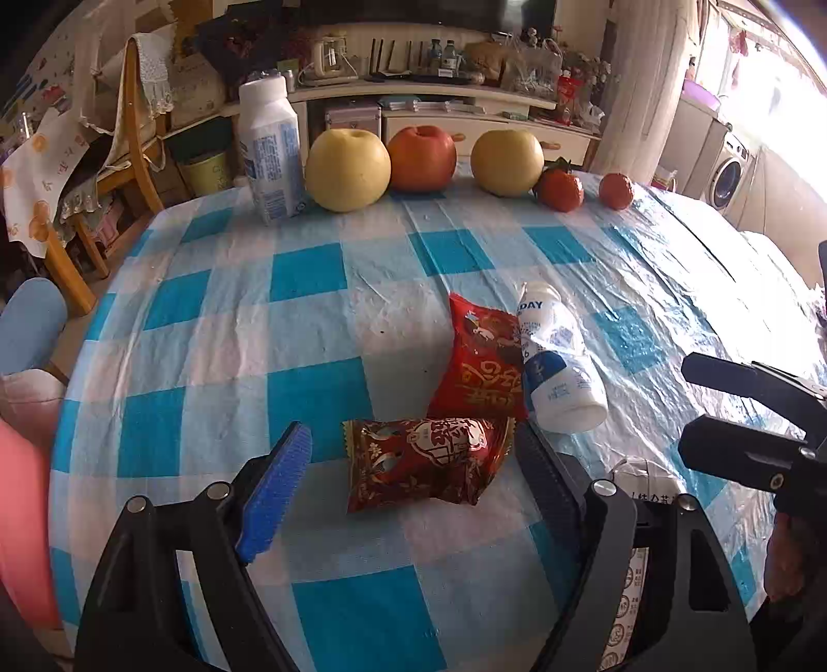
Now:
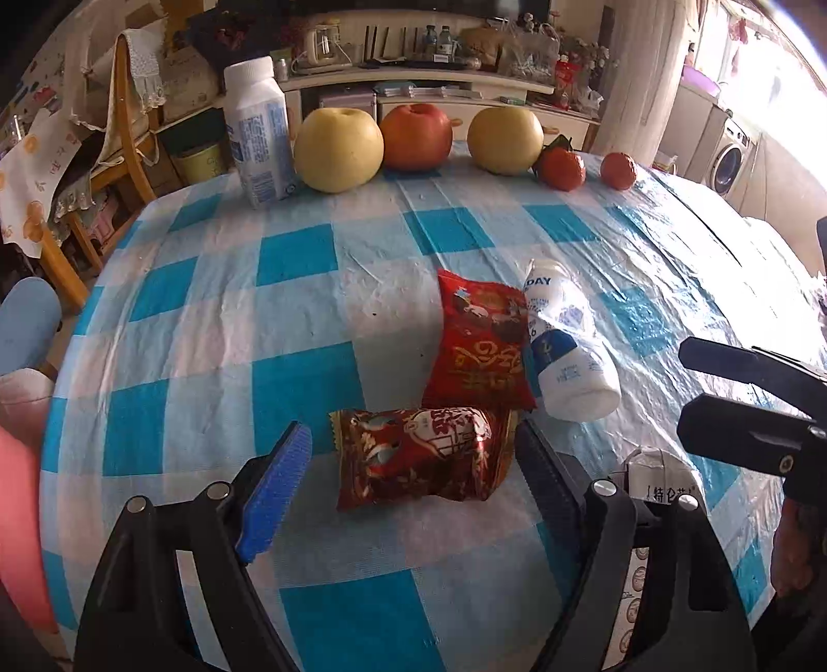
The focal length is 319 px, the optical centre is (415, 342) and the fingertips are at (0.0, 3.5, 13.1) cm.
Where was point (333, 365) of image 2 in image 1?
[344, 379]
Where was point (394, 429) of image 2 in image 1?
[398, 440]
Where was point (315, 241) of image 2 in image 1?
[324, 259]
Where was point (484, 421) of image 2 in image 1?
[480, 431]
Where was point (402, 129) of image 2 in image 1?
[409, 151]
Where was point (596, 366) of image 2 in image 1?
[585, 384]
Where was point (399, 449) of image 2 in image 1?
[402, 458]
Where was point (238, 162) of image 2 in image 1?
[250, 178]
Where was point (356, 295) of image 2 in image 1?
[364, 314]
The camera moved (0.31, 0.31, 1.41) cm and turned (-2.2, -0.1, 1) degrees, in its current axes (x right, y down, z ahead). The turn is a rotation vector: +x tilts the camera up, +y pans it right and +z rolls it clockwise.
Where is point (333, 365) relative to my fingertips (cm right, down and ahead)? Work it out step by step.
Match in image 1: (344, 379)
Lens distortion: small
With the camera's turn undone = (344, 379) rotated by (2.2, 0.1, -1) degrees = (345, 368)
Parallax in x = 345 − 333 = 12 px
Pixels from centre = 345 − 415 = -70 px
Depth = (focal length × move right − pixels from centre × move ahead) ÷ parallax = (319 × 0.31 − (-70) × 1.41) ÷ 12 = (98.89 − (-98.7)) ÷ 12 = 197.59 ÷ 12 = 16.5 cm
Right of the camera ≈ -4.4 cm
Down from the camera ≈ 1.2 cm
From the fingertips = (right, down, depth) − fingertips = (-4.4, 1.2, 16.5) − (0.0, 3.5, 13.1) = (-4.4, -2.3, 3.4) cm
Would the fingertips close on that exact spot? no
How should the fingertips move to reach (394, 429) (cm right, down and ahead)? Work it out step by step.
Match in image 1: (398, 440)
Lens distortion: small
With the camera's turn undone = (398, 440) rotated by (2.2, 0.1, -1) degrees = (400, 427)
Parallax in x = 400 − 394 = 6 px, too small to triangulate
Depth ≈ 11.5 cm
Right of the camera = (x − centre x) × depth ÷ focal length = (394 − 415) × 11.5 ÷ 319 = -0.8 cm
Down from the camera = (y − centre y) × depth ÷ focal length = (429 − 342) × 11.5 ÷ 319 = 3.1 cm
From the fingertips = (right, down, depth) − fingertips = (-0.8, 3.1, 11.5) − (0.0, 3.5, 13.1) = (-0.8, -0.4, -1.6) cm
Would the fingertips close on that exact spot? yes
